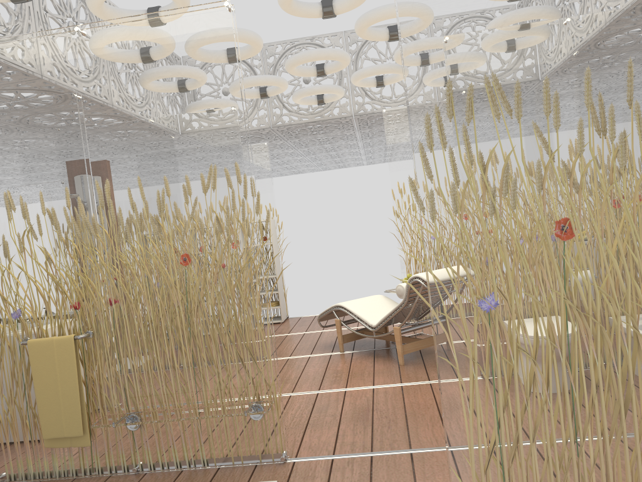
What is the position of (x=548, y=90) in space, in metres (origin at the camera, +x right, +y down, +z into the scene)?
(0.70, -0.47, 1.72)

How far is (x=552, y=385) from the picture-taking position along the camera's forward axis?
175 centimetres

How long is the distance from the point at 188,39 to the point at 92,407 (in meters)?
2.18

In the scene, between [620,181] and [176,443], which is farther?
[176,443]

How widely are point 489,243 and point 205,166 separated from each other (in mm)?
1852

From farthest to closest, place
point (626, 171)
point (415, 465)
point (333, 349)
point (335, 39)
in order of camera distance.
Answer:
point (335, 39) > point (333, 349) > point (415, 465) > point (626, 171)

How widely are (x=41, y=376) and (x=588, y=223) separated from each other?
2953mm

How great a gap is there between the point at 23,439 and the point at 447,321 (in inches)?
110

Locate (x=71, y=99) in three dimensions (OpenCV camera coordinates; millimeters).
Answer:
(-1426, -809, 3182)

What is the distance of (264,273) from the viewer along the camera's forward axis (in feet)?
10.4

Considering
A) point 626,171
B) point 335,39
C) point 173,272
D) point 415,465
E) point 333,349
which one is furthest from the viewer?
point 335,39

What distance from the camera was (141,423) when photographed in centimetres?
296

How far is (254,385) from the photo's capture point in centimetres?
314

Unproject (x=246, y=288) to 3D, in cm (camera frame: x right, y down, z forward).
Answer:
(-42, 27, 312)

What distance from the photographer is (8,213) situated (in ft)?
10.7

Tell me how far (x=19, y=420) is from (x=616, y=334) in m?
3.22

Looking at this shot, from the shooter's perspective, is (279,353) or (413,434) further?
(279,353)

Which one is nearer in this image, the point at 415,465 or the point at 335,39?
the point at 415,465

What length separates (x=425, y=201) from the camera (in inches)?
69.8

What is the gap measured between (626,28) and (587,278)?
0.77 meters

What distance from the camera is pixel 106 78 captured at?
316 centimetres

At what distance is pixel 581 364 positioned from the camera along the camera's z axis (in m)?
1.74

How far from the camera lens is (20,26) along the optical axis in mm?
4391
